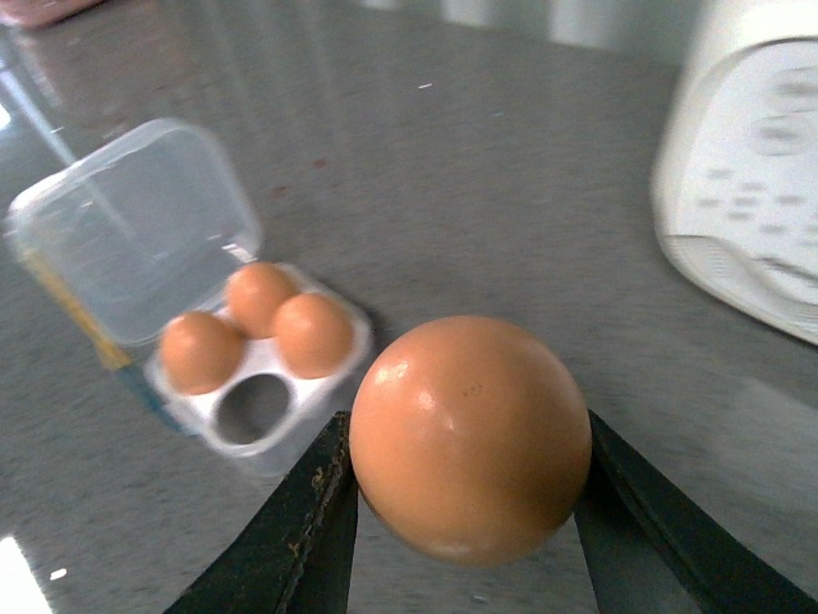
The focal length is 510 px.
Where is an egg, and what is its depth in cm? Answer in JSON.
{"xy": [469, 427], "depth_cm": 7.6}
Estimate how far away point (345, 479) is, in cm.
8.0
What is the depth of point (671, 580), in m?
0.064
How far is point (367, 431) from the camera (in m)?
0.082
